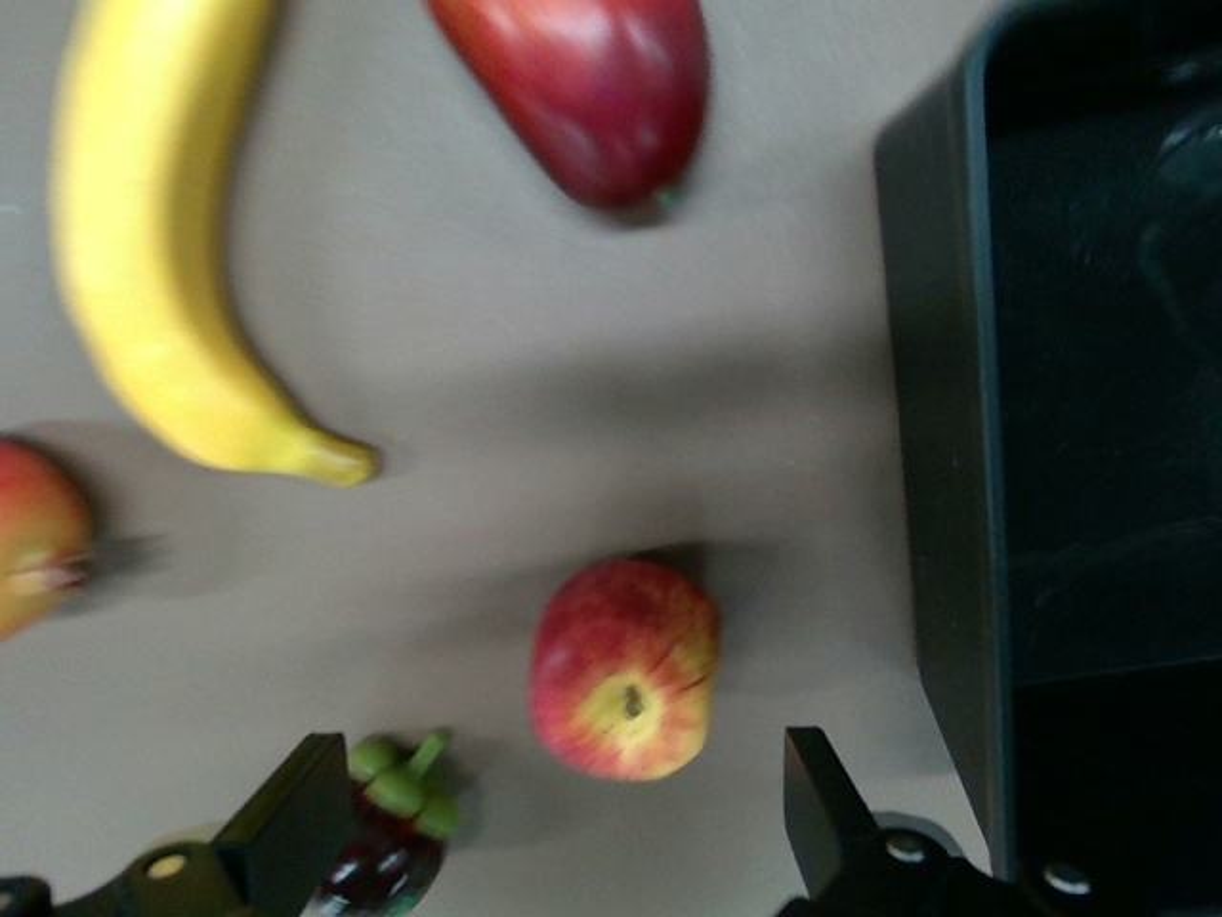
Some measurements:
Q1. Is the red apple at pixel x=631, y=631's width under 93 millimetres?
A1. Yes

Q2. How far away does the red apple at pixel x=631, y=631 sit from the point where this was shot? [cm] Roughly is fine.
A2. Around 24 centimetres

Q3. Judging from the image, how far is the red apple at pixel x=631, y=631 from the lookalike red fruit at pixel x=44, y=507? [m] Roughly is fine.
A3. Around 0.21 metres

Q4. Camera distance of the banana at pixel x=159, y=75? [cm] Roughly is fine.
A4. Around 21 centimetres

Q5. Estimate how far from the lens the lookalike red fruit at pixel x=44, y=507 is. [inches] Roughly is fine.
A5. Around 10 inches

